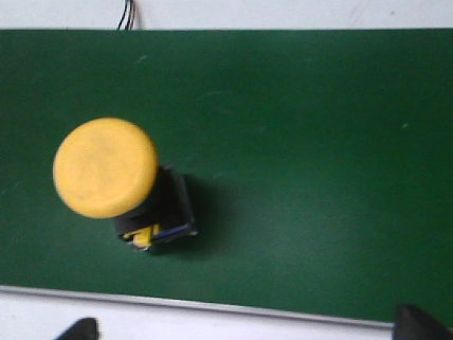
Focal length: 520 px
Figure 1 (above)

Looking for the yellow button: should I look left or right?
left

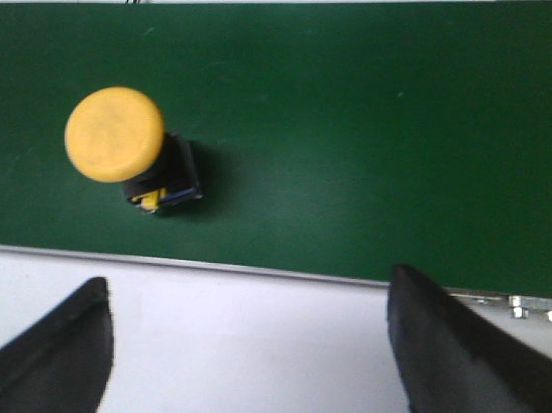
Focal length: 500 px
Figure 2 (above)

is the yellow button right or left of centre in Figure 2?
left

